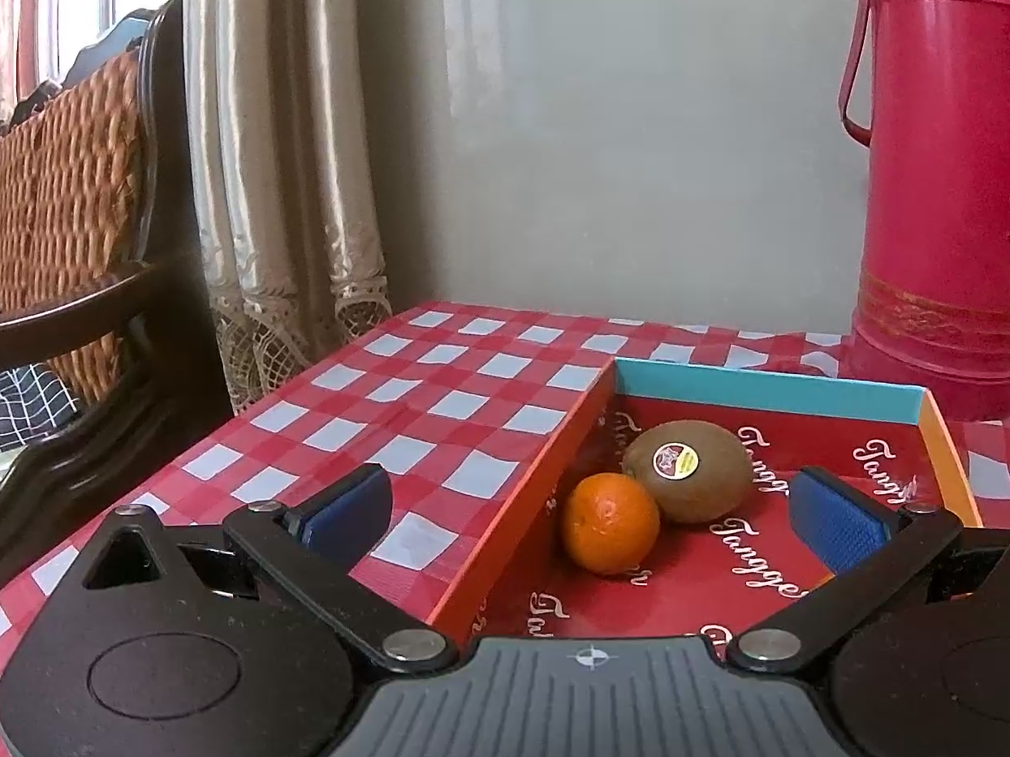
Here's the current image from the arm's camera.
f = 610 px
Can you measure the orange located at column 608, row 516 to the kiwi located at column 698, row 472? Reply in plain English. Somewhere around 1.8 inches.
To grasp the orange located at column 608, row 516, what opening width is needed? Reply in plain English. roughly 1.6 inches
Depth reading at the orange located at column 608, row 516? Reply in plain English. Approximately 9.2 inches.
